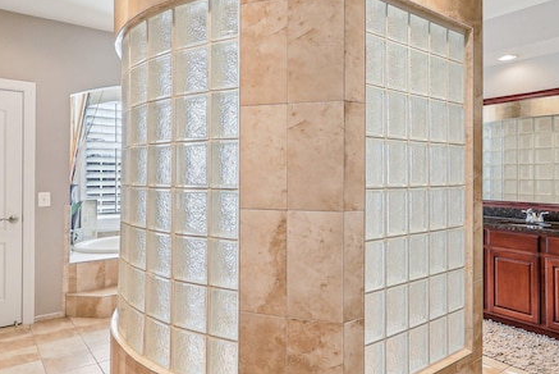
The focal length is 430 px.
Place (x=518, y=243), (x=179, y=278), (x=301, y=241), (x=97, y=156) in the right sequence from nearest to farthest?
(x=301, y=241) < (x=179, y=278) < (x=518, y=243) < (x=97, y=156)

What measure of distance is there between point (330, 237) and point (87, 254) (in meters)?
3.86

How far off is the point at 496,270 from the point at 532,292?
32cm

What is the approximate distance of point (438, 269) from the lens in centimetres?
198

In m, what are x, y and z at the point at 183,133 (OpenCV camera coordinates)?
(-0.41, -0.23, 1.87)

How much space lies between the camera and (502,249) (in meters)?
3.59

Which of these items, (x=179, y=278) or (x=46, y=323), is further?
(x=46, y=323)

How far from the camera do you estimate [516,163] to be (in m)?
3.98

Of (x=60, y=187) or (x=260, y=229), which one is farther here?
(x=60, y=187)

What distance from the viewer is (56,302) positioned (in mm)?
4053

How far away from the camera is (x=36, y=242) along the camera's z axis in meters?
3.94

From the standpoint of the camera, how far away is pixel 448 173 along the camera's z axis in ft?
6.63

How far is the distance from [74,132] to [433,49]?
173 inches

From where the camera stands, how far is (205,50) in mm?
1793

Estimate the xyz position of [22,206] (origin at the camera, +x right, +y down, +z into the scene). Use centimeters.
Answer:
(-221, 17, 385)

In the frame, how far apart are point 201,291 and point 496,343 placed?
2.58 metres

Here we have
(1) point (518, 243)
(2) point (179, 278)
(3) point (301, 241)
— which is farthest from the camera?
(1) point (518, 243)

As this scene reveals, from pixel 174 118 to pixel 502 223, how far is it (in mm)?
3186

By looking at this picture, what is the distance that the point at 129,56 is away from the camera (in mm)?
2211

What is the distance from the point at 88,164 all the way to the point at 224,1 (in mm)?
4386

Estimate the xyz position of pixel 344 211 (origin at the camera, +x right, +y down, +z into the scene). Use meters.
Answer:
(0.23, 0.09, 1.54)

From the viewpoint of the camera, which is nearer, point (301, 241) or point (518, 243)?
point (301, 241)

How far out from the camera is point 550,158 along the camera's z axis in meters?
3.73
